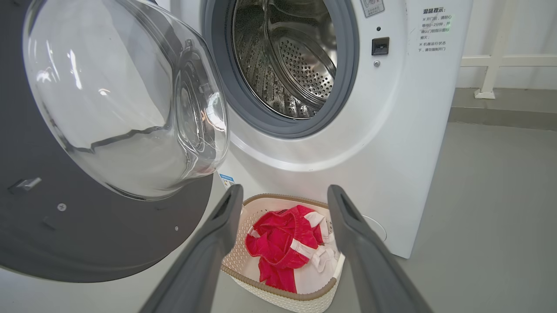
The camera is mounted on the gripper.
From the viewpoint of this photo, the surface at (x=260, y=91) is 26 inches away.
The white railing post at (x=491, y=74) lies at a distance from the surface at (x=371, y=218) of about 35 inches.
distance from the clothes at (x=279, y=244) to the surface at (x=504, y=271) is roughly 19 inches
